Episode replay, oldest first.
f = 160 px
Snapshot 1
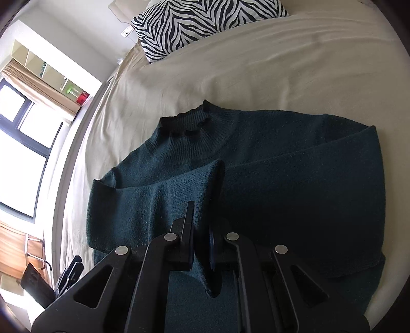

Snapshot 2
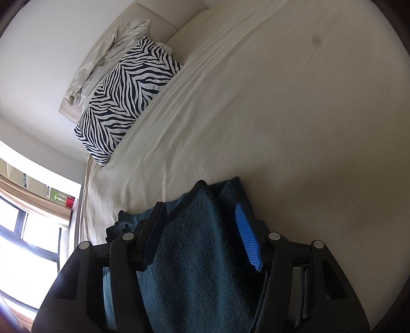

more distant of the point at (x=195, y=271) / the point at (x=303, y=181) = the point at (x=195, y=271)
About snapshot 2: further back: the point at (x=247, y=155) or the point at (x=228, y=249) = the point at (x=247, y=155)
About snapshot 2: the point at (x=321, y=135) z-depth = 11.6 cm
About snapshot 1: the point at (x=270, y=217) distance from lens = 14.2 cm
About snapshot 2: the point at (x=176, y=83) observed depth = 43.0 cm
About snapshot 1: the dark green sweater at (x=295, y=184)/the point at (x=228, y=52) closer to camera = the dark green sweater at (x=295, y=184)
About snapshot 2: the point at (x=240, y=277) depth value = 10.1 cm
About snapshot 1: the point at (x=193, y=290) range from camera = 15.2 cm
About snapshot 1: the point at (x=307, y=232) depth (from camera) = 11.9 cm
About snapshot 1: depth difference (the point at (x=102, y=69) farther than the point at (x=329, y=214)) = 140.6 cm
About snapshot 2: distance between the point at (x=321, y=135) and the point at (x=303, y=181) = 4.8 cm
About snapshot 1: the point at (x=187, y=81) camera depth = 33.4 cm
